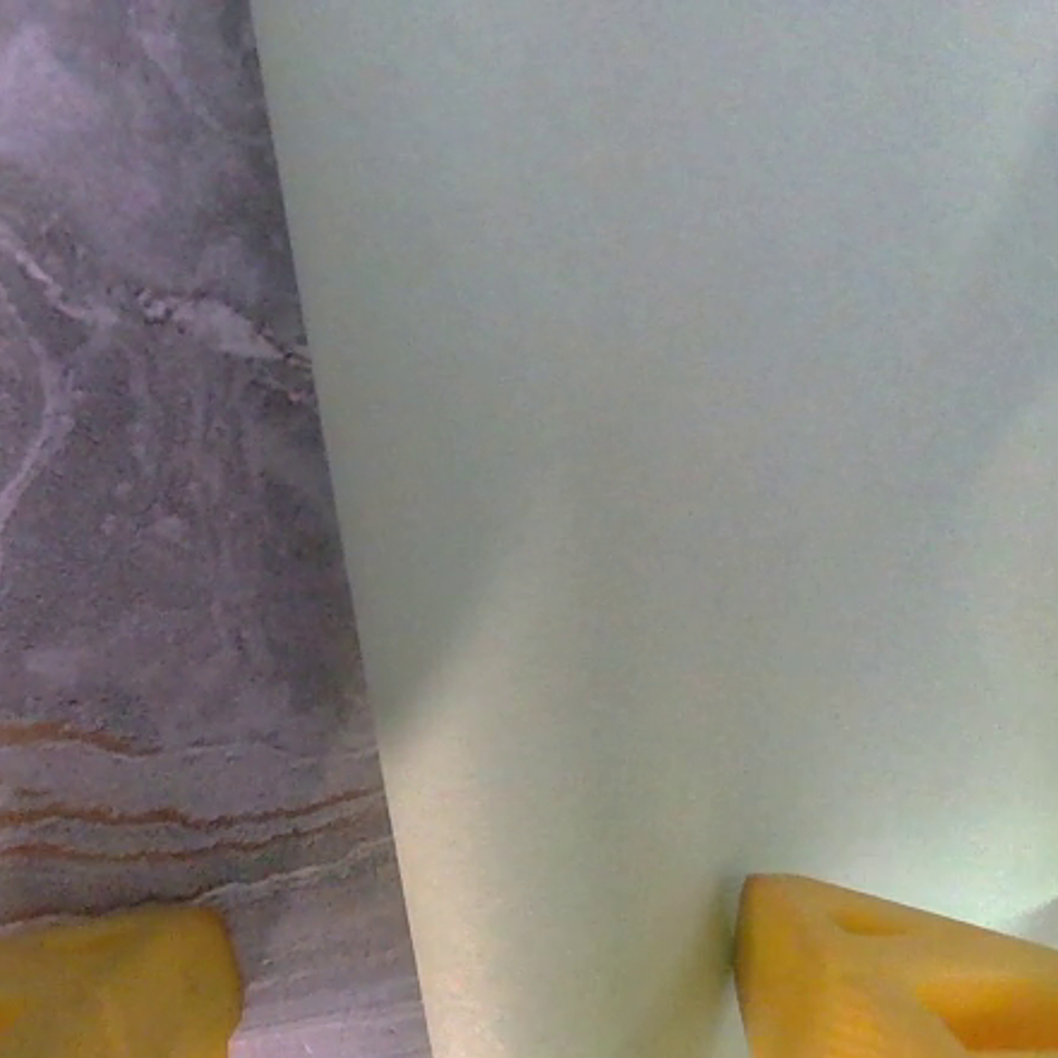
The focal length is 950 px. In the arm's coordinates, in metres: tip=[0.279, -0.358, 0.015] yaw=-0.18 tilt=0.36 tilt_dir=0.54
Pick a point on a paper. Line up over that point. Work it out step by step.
Paper: at (701, 481)
Going straight down, the gripper lands at: (456, 921)
Offset right in the image ~ 0.024 m
Offset up in the image ~ 0.044 m
Image right, in the arm's axes = (cos(yaw), sin(yaw)) = (cos(-0.18), sin(-0.18)) = (0.984, -0.179)
Image up, in the arm's axes = (-sin(yaw), cos(yaw)) = (0.179, 0.984)
Move = offset right * image right + offset up * image up = 0.024 * (0.984, -0.179) + 0.044 * (0.179, 0.984) = (0.031, 0.039) m
Goal = tip + move = (0.279, -0.358) + (0.031, 0.039) = (0.310, -0.319) m
Distance to move = sqrt(0.031**2 + 0.039**2) = 0.050 m
Lined up already (within 0.02 m)? 0.050 >= 0.02, so no
